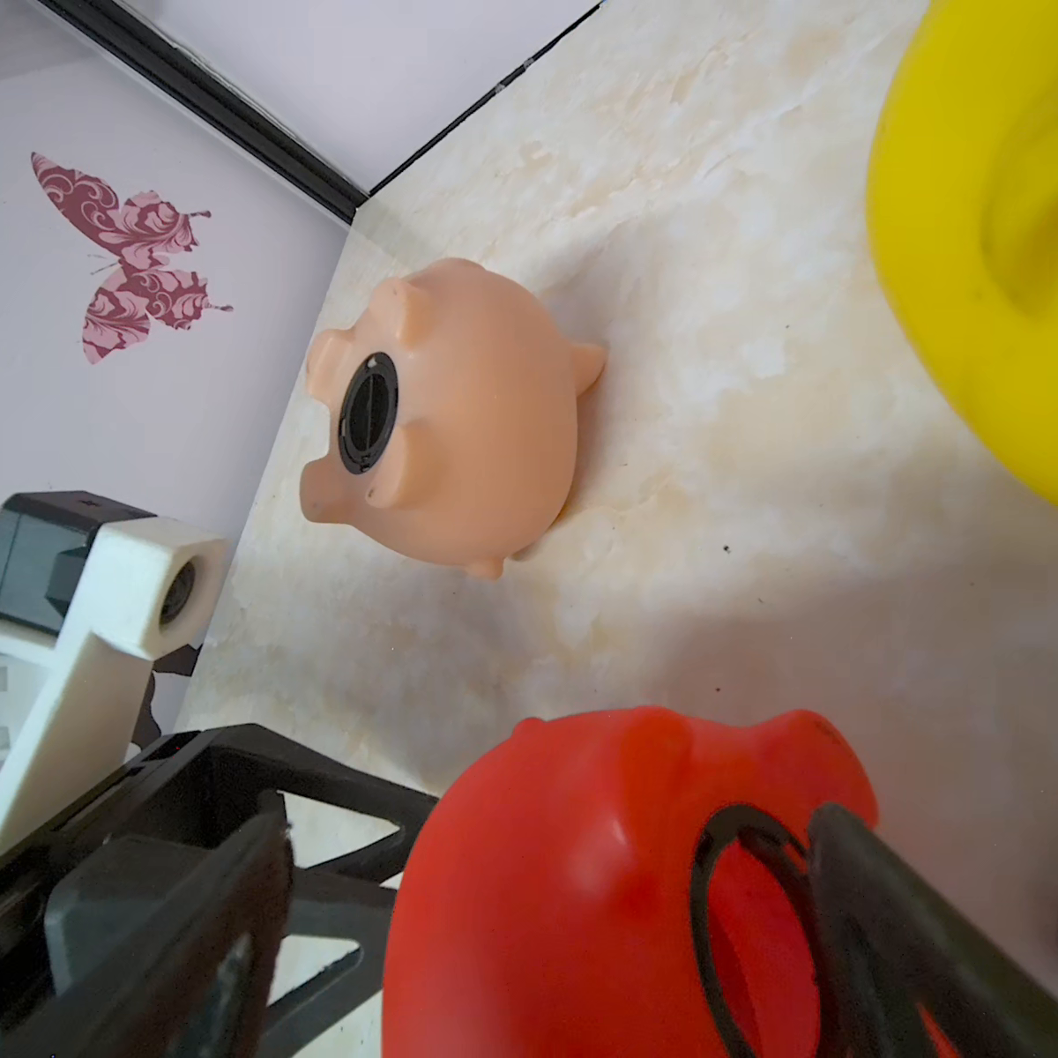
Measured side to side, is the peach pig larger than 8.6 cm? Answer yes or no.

Yes.

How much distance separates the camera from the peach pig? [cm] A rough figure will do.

20 cm.

